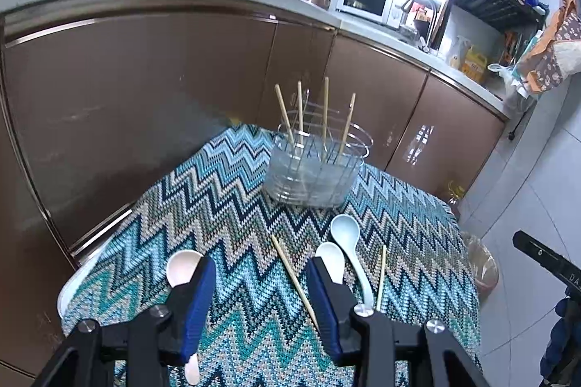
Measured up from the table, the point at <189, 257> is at 2.3 cm.
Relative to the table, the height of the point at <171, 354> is 18.8 cm.
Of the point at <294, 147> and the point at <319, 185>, the point at <319, 185> is lower.
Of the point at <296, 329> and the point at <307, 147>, the point at <307, 147> is higher.
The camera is 26.9 cm above the table.
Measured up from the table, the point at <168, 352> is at 18.9 cm.
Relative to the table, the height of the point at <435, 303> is 0.0 cm.
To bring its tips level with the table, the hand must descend 15.8 cm.
